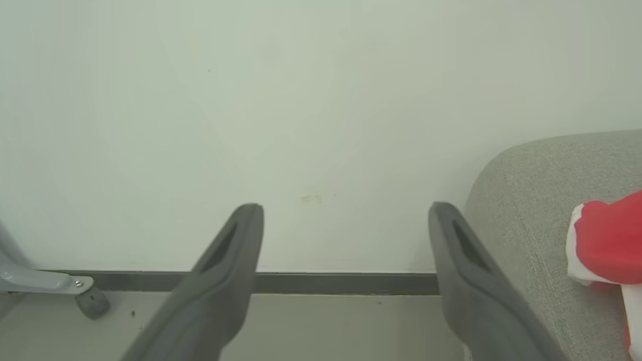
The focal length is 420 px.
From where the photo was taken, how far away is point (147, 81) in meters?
0.624

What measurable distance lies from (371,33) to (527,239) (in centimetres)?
31.9

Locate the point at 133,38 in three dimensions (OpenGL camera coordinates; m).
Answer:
(-0.253, 0.192, -0.597)

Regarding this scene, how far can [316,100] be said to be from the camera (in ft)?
1.927

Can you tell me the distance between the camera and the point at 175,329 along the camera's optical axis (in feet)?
0.252

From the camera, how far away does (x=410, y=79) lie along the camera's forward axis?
21.48 inches

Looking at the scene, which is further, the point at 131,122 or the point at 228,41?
the point at 131,122

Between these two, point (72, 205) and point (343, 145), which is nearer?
point (343, 145)

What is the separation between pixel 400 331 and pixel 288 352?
7.37 inches

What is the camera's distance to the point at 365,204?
65.7 cm

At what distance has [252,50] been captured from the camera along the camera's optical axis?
0.571 metres

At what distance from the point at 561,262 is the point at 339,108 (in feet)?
1.194

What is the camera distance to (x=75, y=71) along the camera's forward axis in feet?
2.095

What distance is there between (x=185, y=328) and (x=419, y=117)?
20.81 inches

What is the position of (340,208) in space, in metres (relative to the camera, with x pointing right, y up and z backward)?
(0.032, -0.045, -0.670)

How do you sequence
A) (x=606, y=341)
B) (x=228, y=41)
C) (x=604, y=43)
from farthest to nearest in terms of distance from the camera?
(x=228, y=41), (x=604, y=43), (x=606, y=341)

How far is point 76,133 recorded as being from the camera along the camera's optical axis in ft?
2.280

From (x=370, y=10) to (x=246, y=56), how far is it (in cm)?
17.5

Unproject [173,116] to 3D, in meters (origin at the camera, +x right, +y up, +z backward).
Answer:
(-0.218, 0.094, -0.646)

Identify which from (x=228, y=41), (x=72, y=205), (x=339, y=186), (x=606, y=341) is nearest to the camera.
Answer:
(x=606, y=341)

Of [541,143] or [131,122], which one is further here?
[131,122]

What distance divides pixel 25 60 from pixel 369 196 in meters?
0.547

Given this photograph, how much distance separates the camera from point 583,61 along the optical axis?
0.487 m
